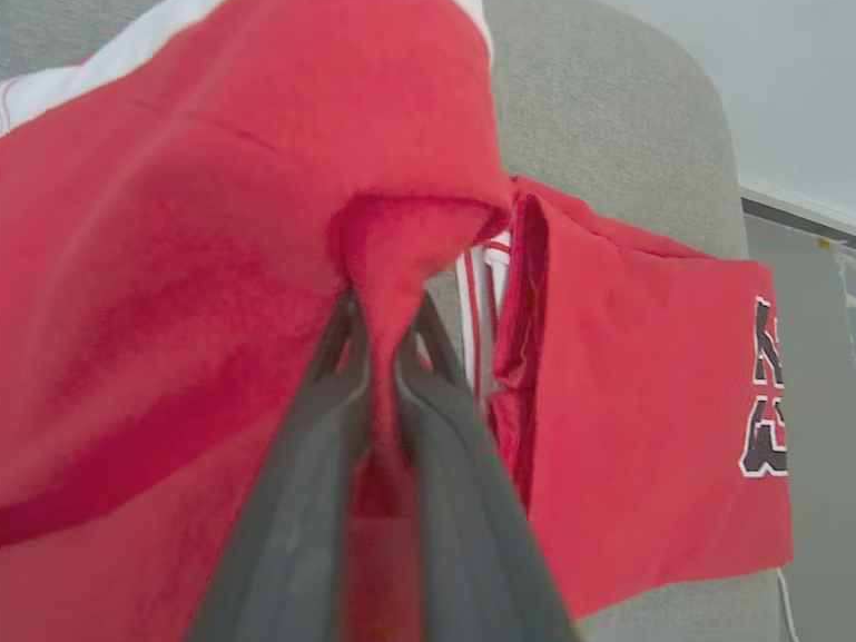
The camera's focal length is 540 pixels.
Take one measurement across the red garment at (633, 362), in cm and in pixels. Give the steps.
True size ≈ 17.1 cm
Endpoints: (625, 225), (647, 588)
Apparent size = √((647 − 625)² + (588 − 225)²) = 364 px
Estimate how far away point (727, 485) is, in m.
0.265
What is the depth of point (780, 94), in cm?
58.8
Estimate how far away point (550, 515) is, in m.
0.197
